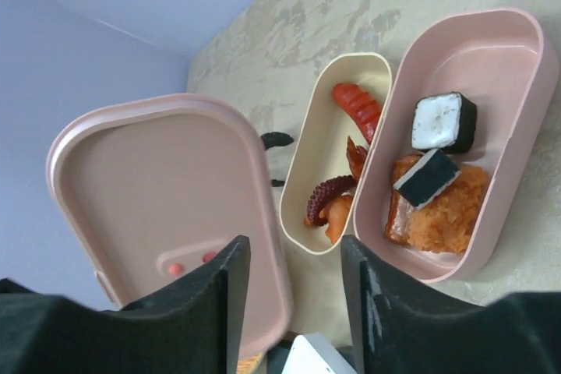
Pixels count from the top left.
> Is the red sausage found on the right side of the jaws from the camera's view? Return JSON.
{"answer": true}
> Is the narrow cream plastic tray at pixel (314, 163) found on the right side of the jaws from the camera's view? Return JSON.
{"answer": true}
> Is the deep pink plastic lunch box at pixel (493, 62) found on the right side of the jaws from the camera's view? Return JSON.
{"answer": true}
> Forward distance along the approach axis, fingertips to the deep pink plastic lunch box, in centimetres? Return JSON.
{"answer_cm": 15.9}
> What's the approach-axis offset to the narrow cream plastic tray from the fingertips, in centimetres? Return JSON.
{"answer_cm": 19.1}
